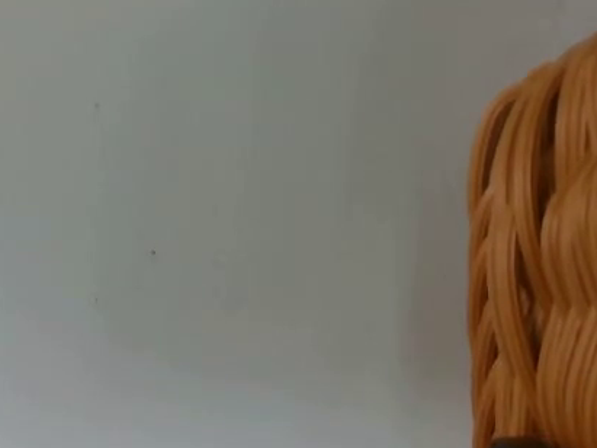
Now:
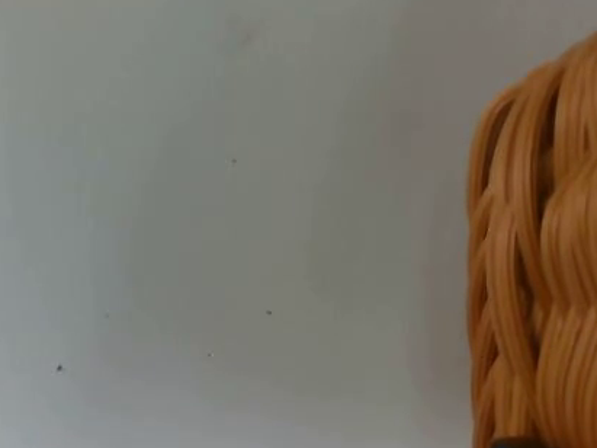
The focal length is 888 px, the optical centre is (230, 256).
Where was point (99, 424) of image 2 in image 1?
out of view
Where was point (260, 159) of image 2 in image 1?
[127, 106]
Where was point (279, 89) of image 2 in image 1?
[137, 36]
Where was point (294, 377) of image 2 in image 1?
[191, 314]
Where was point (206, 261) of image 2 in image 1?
[86, 210]
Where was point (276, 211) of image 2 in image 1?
[151, 155]
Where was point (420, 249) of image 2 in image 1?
[304, 177]
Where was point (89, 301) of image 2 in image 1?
out of view
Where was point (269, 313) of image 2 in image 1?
[158, 255]
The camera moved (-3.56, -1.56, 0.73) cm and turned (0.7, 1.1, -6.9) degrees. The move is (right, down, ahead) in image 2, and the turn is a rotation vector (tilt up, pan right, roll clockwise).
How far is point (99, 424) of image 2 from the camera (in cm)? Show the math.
Same point in image 1: out of view, so can't triangulate
Depth ≈ 22.7 cm
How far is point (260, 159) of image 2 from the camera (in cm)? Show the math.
Same point in image 1: (127, 106)
Lens distortion: small
Corrected for the turn = (127, 106) rotated by (-0.7, -1.1, 6.9) degrees = (128, 104)
Disparity in x = 128 − 260 = -132 px
Pixels from centre = 128 − 230 = -102 px
Depth = (focal length × move right − pixels from centre × move ahead) / disparity = (888 × (-3.56) − (-102) × 0.73) / (-132) = (-3161.28 − (-74.46)) / (-132) = -3086.82 / (-132) = 23.4 cm
